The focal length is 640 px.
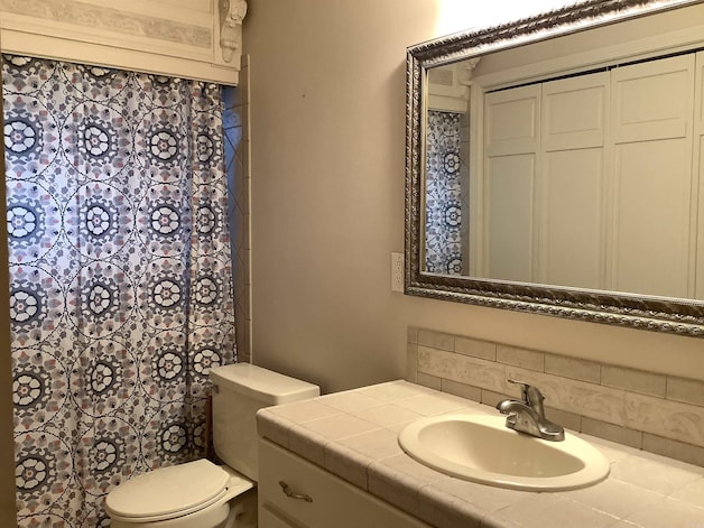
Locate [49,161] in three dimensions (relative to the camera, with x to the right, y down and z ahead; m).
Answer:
(-1.10, -0.37, 2.33)

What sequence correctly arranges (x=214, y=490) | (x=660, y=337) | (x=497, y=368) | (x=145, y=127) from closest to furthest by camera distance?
(x=660, y=337) → (x=497, y=368) → (x=214, y=490) → (x=145, y=127)

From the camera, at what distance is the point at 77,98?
2.38 meters

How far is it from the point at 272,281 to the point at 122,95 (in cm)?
93

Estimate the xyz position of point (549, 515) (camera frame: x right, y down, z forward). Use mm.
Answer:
(347, 440, 1126)

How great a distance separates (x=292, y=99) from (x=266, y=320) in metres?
0.91

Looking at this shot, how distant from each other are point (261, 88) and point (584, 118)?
1515 mm

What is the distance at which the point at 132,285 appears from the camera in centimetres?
254

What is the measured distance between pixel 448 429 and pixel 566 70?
0.93 metres

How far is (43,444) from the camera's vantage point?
2328mm

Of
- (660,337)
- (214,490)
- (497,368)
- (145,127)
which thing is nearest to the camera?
(660,337)

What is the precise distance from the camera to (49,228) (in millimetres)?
2334

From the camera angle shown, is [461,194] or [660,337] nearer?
[660,337]

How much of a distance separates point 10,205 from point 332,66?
1235mm

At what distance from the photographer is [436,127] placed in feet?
6.26

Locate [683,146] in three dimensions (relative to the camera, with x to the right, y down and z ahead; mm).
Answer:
(696, -247, 1351)

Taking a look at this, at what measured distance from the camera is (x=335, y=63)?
2.28m

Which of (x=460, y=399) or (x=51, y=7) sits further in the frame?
(x=51, y=7)

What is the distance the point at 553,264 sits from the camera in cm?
161

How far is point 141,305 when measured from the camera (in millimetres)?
2563

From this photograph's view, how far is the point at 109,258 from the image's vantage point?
2481 millimetres

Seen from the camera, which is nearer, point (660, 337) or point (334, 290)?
point (660, 337)

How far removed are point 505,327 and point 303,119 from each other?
1.17 m
